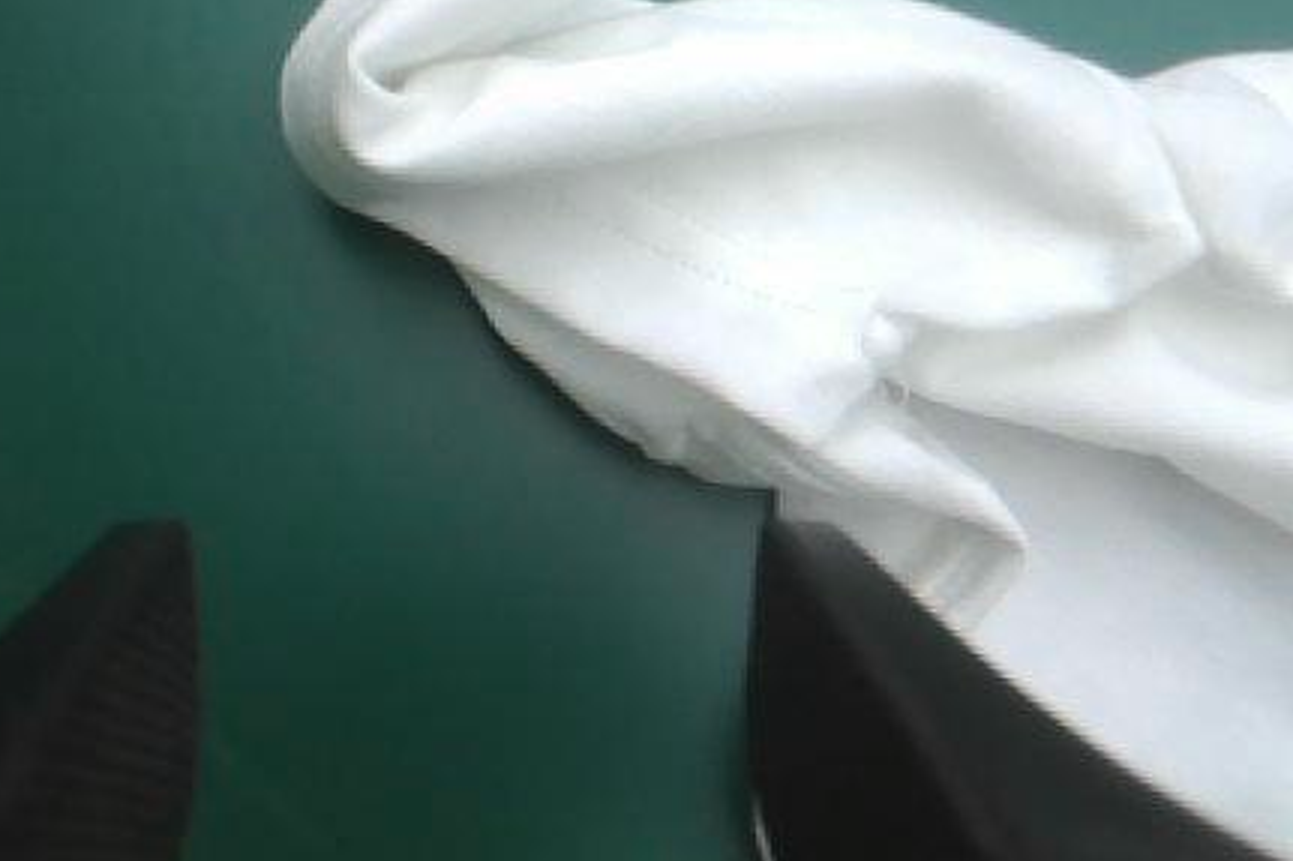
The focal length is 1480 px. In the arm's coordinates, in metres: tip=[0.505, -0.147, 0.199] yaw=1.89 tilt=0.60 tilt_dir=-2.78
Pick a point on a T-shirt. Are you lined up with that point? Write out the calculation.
T-shirt: at (784, 187)
Spot straight below the gripper: (503, 606)
Error right in the image ≈ 0.042 m
Error up in the image ≈ 0.057 m
Image right, in the arm's axes = (cos(yaw), sin(yaw)) = (cos(1.89), sin(1.89)) = (-0.314, 0.949)
Image up, in the arm's axes = (-sin(yaw), cos(yaw)) = (-0.949, -0.314)
Move = error right × image right + error up × image up = 0.042 × (-0.314, 0.949) + 0.057 × (-0.949, -0.314) = (-0.067, 0.022) m
Goal = tip + move = (0.505, -0.147) + (-0.067, 0.022) = (0.438, -0.125) m
Distance to move = √((-0.067)² + 0.022²) = 0.071 m
Lined up (within 0.02 m)? 0.071 ≥ 0.02, so no
